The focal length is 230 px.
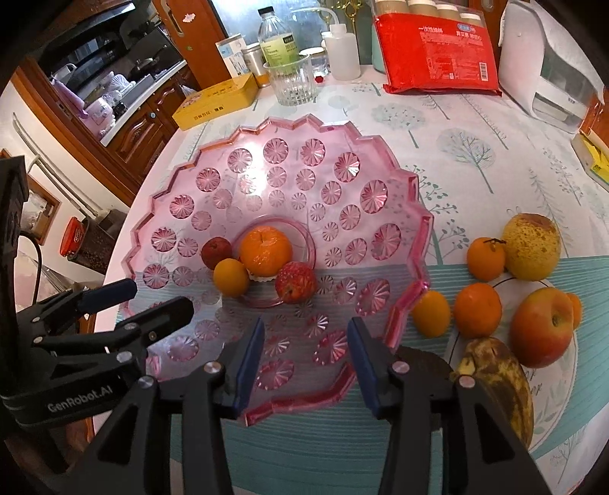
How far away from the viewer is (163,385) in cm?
6.4

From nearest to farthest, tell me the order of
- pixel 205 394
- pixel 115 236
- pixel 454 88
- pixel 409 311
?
pixel 205 394
pixel 409 311
pixel 454 88
pixel 115 236

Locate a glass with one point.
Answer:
(290, 82)

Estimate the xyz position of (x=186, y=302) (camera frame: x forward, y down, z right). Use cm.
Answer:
(12.7, 2.4, -7.2)

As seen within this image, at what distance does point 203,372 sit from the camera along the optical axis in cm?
7.1

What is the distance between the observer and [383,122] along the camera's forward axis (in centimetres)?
28.3

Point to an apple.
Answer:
(542, 327)

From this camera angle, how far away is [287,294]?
18.0cm

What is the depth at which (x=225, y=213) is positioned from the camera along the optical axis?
25.1cm

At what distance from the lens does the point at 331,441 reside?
5.95 inches

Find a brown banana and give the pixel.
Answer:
(502,380)

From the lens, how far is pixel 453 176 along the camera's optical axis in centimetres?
22.4

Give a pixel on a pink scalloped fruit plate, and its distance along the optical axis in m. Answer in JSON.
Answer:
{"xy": [380, 198], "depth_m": 0.176}

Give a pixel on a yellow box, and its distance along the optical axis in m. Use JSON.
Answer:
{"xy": [216, 101], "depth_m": 0.366}

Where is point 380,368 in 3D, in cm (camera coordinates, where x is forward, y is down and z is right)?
(7.6, 3.9, 2.7)

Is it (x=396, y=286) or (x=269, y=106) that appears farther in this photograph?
(x=269, y=106)

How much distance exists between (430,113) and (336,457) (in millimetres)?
457

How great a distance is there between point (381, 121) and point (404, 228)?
23.3 cm

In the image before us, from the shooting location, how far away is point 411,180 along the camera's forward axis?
0.149 meters

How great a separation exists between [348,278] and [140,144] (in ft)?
4.654

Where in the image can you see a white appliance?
(548,64)

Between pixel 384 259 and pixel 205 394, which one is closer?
pixel 205 394

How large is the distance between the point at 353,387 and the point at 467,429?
0.446ft
